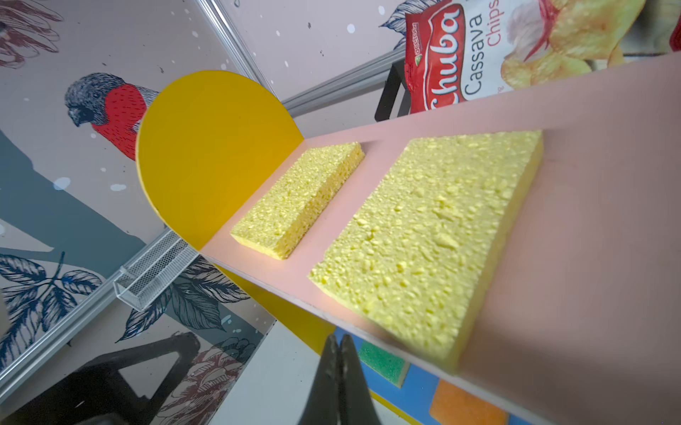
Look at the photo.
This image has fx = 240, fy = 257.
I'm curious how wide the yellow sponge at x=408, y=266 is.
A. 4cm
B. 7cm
B
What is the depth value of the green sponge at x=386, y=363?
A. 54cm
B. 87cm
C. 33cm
C
